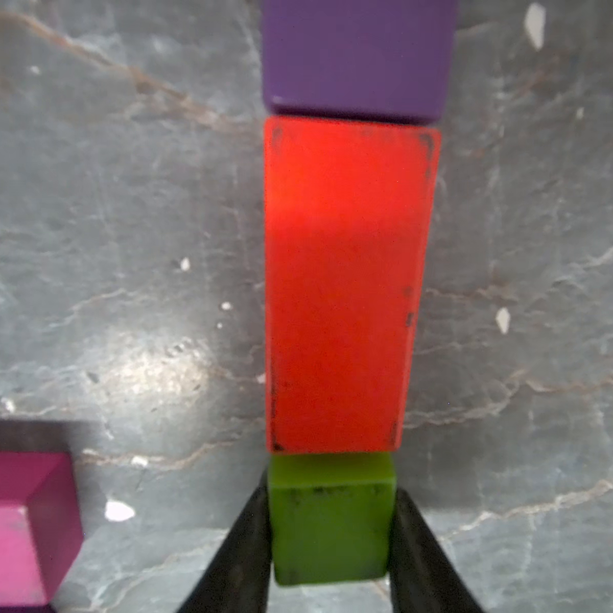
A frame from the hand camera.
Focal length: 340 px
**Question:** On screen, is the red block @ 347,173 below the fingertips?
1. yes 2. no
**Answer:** 2

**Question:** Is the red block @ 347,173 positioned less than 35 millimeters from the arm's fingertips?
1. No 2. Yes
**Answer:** 1

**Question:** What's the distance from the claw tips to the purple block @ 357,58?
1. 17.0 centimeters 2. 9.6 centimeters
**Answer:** 2

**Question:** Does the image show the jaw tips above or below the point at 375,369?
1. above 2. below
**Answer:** 2

